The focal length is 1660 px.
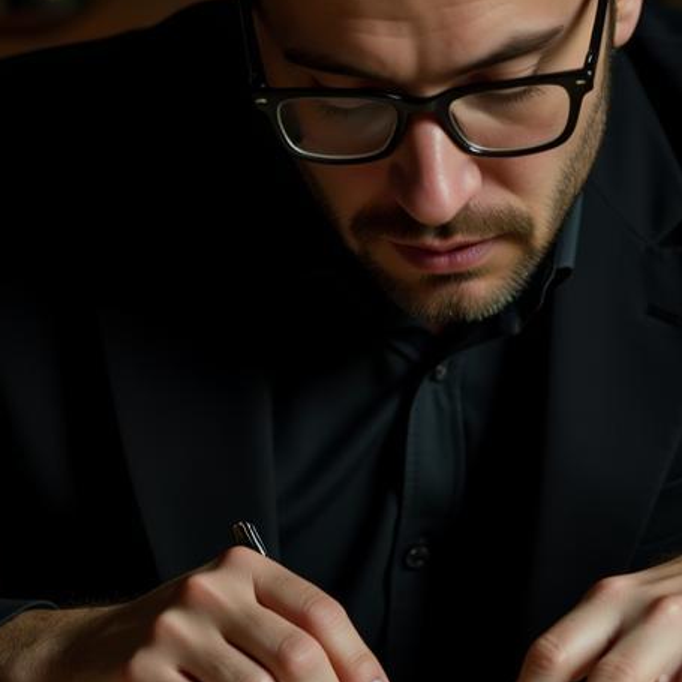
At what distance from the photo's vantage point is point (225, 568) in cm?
97

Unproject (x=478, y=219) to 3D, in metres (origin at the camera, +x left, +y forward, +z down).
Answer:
(-0.10, 1.22, -0.09)

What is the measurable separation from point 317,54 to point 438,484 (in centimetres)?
40

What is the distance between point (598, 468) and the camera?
1.31 meters

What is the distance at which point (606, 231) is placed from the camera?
54.8 inches

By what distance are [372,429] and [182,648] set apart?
1.60ft

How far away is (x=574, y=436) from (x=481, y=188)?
227mm

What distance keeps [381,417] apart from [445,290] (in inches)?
7.4

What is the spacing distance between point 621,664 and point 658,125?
2.37 feet

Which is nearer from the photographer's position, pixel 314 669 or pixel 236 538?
pixel 314 669

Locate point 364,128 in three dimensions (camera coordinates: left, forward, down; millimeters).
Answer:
(-18, 1209, -156)

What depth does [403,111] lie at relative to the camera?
1.17m

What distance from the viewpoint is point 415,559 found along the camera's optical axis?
1363 mm

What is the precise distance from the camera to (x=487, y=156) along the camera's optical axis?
47.1 inches

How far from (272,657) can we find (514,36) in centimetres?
48

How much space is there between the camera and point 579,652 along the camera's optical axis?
2.93 feet

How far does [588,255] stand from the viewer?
137cm

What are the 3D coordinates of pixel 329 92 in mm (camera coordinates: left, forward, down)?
(8, 1170, -177)

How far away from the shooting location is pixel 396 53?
3.73 ft
